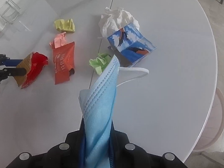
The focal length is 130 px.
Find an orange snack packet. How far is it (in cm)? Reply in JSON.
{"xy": [63, 63], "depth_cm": 23.3}
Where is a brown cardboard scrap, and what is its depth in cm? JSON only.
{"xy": [27, 62], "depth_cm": 24.7}
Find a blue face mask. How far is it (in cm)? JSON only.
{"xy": [99, 111], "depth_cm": 9.2}
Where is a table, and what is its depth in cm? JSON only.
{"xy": [170, 98], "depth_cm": 16.9}
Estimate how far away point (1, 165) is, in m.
0.240
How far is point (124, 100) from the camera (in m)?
0.195
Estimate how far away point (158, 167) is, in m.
0.063
